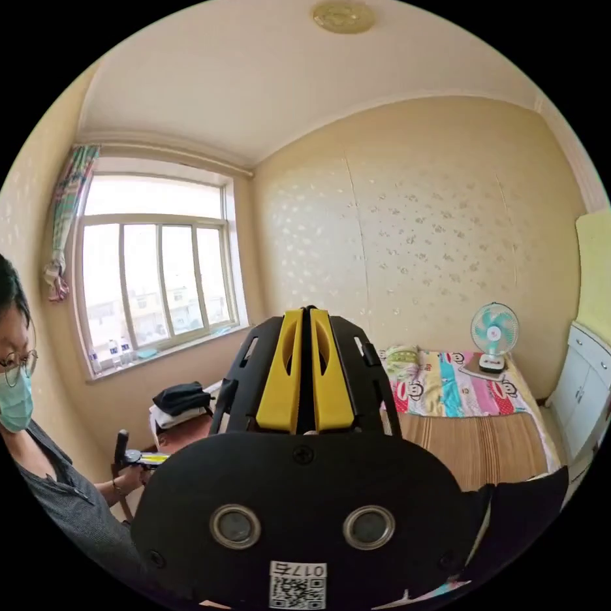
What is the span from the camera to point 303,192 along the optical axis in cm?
191.9

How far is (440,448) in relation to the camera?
558mm

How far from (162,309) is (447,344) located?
2.890 meters

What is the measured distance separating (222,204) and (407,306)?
2.698m

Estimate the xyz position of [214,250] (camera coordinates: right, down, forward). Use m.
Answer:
(-1.226, -0.753, 2.235)

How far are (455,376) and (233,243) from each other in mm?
2790

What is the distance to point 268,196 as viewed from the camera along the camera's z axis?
220.8 cm

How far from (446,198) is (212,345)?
2.747m

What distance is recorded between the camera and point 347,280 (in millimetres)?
1771

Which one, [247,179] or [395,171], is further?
[247,179]

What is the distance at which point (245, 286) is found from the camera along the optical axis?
230.6 centimetres

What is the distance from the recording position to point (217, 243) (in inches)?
89.50

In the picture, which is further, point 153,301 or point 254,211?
point 254,211

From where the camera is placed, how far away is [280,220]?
214.6 cm

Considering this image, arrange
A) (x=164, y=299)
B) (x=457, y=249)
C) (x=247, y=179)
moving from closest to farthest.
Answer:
(x=457, y=249), (x=164, y=299), (x=247, y=179)

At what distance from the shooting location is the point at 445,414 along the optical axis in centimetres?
75.5

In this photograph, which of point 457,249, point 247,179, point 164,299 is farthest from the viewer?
point 247,179

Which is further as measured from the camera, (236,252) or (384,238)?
(236,252)

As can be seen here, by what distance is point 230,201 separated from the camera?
7.308 ft

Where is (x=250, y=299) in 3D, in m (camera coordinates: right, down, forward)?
(-0.732, -0.077, 2.359)

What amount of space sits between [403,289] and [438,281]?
0.323 metres

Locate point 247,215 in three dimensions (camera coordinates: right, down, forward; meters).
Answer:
(-0.816, -1.276, 2.351)

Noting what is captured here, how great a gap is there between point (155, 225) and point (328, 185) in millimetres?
2039
